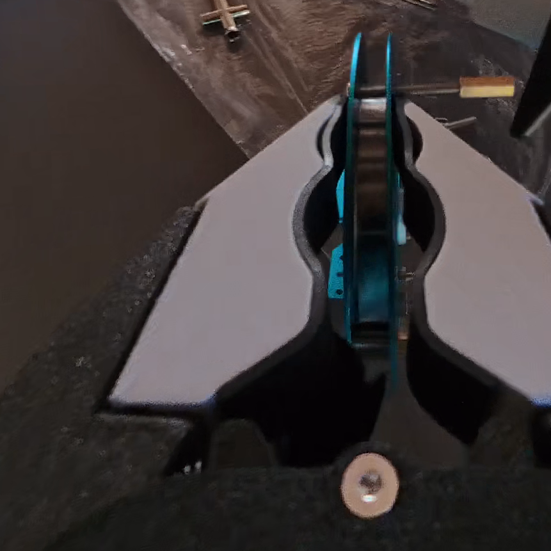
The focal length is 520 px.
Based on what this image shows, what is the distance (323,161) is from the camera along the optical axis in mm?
103

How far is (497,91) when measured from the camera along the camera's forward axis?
130 millimetres

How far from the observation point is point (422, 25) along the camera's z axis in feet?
0.886

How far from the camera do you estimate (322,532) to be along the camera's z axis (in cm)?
5.5

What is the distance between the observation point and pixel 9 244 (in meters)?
0.247

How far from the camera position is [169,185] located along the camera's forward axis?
251mm

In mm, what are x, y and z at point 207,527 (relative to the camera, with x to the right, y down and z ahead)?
(-5, 22, 58)

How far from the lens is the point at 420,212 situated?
3.97 inches

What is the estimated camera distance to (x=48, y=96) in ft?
0.878

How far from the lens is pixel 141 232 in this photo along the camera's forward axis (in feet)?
0.806
